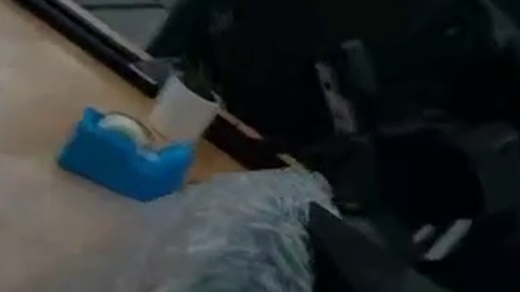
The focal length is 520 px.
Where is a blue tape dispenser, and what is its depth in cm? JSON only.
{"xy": [105, 152], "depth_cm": 49.9}
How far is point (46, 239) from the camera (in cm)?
40.3
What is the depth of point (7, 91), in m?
0.563
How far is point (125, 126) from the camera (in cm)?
51.6
